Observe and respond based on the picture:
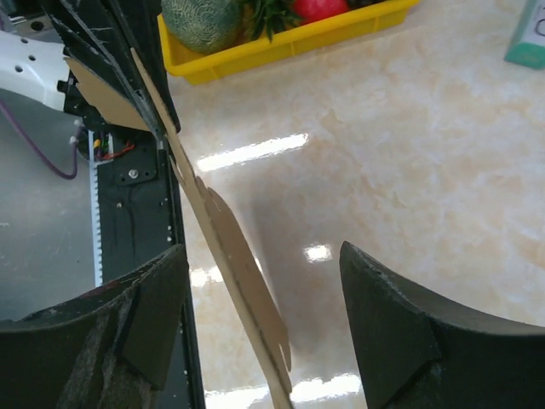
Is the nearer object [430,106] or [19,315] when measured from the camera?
[430,106]

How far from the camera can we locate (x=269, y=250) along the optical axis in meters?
0.466

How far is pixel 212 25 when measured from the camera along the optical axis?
0.456 meters

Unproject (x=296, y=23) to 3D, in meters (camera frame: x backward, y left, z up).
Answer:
(-0.462, -0.034, 0.257)

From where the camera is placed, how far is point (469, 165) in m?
0.441

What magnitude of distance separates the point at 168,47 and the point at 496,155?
0.484 m

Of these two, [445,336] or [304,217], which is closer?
[445,336]

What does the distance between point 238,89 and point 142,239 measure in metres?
0.273

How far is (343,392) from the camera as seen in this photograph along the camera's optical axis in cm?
41.5

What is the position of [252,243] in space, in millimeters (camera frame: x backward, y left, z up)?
(-472, 28, -51)

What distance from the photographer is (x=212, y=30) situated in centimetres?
46.0

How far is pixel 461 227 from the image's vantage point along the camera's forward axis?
16.86 inches

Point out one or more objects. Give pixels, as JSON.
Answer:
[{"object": "sheet", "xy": [231, 256]}]

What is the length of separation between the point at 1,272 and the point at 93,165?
0.224 metres

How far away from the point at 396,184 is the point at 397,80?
0.512 ft

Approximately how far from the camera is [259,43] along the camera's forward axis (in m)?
0.460

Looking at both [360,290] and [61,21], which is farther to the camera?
[61,21]

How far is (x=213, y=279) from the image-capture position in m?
0.472
